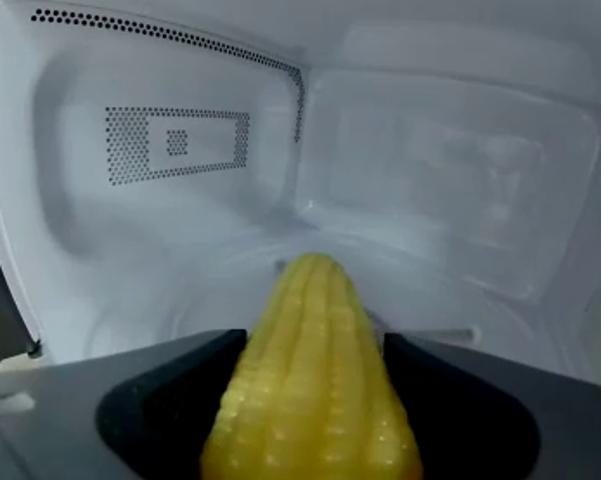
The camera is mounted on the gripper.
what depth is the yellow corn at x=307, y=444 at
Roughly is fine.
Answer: 6 cm
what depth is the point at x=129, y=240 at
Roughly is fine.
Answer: 18 cm
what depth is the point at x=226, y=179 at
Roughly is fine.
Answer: 26 cm
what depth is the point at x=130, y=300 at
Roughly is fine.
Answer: 16 cm
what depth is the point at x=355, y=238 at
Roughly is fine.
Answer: 27 cm
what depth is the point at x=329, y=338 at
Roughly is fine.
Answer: 9 cm
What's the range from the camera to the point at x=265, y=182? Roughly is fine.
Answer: 29 cm
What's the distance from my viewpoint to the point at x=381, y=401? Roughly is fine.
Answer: 7 cm
